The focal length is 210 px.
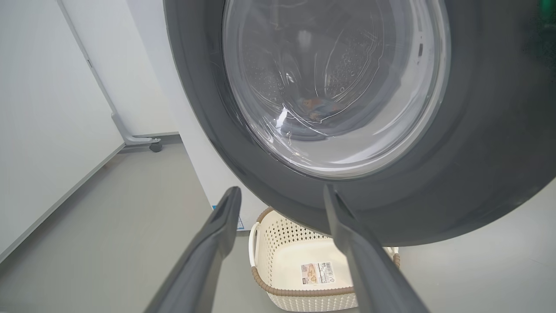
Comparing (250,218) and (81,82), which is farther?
(81,82)

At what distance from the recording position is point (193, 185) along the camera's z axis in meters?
0.82

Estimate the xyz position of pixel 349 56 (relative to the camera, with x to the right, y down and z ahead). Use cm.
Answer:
(12.5, -17.1, 37.4)

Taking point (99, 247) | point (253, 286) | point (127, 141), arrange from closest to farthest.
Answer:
point (253, 286) → point (99, 247) → point (127, 141)

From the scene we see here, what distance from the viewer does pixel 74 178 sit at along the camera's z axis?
2.512ft

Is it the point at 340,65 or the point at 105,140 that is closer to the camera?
the point at 340,65

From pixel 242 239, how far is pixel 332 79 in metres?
0.48

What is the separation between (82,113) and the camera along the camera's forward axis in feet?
2.61

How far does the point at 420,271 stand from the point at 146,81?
112.0 cm

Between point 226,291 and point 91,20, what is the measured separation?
102.7 centimetres

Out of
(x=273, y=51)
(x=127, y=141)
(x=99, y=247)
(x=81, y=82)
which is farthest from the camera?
(x=127, y=141)

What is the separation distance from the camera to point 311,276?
490mm

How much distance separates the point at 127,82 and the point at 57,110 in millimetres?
264

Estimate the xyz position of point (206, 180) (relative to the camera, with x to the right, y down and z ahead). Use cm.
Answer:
(-17.0, 6.6, 50.8)

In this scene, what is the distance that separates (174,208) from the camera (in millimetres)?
736

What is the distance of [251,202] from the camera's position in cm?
54.2

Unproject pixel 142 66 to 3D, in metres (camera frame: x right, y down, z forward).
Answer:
(-0.549, -0.349, 0.838)

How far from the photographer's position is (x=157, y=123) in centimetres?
99.2

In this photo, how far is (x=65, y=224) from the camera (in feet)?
2.35

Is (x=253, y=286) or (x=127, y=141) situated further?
(x=127, y=141)

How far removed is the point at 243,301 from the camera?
47.4 cm

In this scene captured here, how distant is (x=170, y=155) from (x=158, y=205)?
0.35 m

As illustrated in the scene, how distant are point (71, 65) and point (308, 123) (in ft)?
3.01
